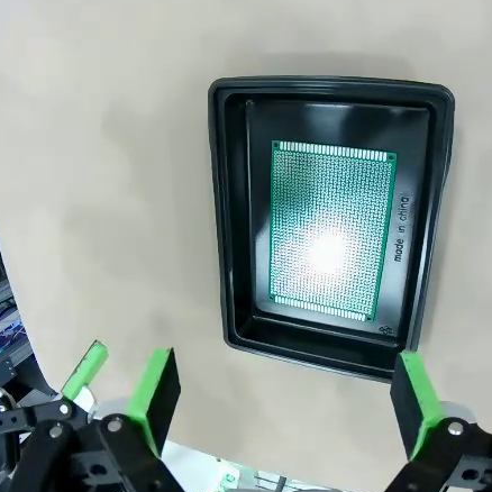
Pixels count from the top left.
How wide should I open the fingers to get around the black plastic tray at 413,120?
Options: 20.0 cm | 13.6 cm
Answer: 13.6 cm
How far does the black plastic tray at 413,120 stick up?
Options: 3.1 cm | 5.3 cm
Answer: 3.1 cm
